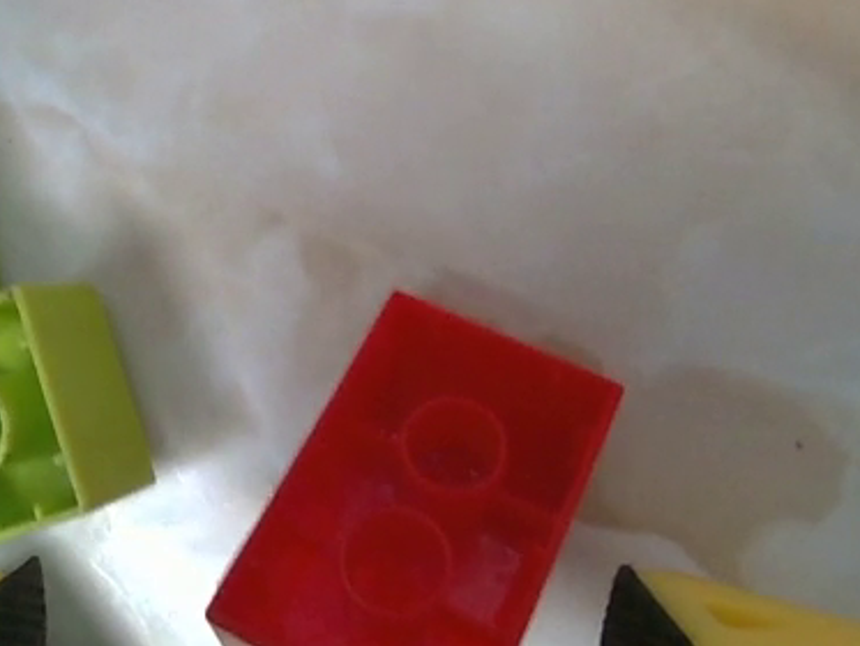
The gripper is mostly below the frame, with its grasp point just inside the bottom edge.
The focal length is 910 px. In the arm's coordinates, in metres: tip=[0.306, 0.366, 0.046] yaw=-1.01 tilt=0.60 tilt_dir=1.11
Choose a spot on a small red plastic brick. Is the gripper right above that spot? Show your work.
Small red plastic brick: pixel (462, 552)
Where the gripper would land: (356, 584)
Gap right in the image ~ 0.012 m
Gap up in the image ~ 0.004 m
Image right, in the arm's axes = (cos(yaw), sin(yaw)) = (cos(-1.01), sin(-1.01)) = (0.532, -0.847)
Image up, in the arm's axes = (-sin(yaw), cos(yaw)) = (0.847, 0.532)
Move = gap right * image right + gap up * image up = 0.012 * (0.532, -0.847) + 0.004 * (0.847, 0.532) = (0.010, -0.008) m
Goal = tip + move = (0.306, 0.366) + (0.010, -0.008) = (0.316, 0.358) m
Distance to move = sqrt(0.010**2 + (-0.008)**2) = 0.013 m
Lined up (within 0.02 m)? 0.013 < 0.02, so yes
